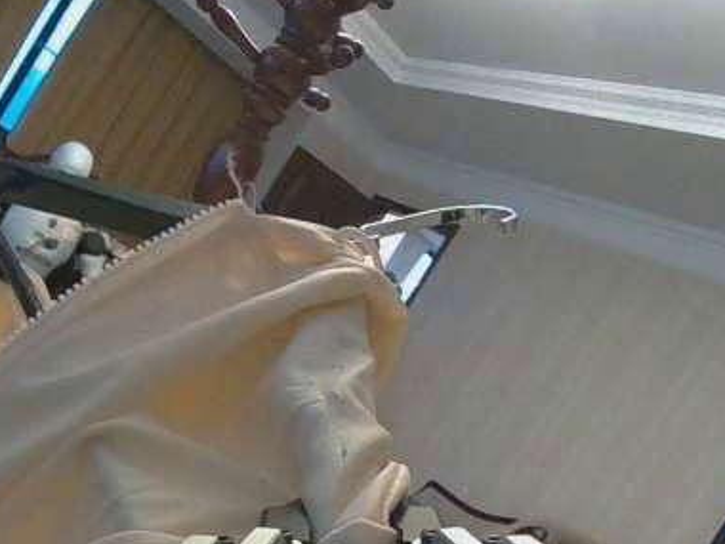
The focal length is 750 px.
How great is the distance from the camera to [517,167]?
466.4cm

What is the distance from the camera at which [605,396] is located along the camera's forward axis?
390.3 cm

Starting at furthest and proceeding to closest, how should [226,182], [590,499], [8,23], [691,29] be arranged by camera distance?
[8,23] > [590,499] > [691,29] > [226,182]

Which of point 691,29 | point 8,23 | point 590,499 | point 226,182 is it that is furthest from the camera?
point 8,23

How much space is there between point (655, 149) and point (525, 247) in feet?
4.364

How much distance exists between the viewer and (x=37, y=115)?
5025mm

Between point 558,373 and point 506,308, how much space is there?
580 millimetres

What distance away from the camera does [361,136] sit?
18.632ft

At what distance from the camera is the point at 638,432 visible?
3700mm

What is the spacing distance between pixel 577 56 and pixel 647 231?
1.246 metres

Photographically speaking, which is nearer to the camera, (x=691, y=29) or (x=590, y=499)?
(x=691, y=29)

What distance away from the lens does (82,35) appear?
5.128 metres

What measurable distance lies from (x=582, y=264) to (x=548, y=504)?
139.1cm

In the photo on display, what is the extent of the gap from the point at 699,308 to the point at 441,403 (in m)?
1.508

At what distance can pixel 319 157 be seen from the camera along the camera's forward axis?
554.2cm

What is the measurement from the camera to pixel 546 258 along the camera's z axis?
4.547 m

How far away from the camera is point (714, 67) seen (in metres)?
2.900

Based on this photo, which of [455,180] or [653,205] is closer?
[653,205]

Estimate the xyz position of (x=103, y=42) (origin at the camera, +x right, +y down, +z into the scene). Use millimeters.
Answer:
(-1788, -1575, 5214)

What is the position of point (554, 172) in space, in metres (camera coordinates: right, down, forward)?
(1.077, -0.549, 4.391)

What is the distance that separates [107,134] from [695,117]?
12.645 feet

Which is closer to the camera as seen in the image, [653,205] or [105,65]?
[653,205]

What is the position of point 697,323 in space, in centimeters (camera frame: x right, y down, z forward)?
(164.5, 26.3, 378.5)
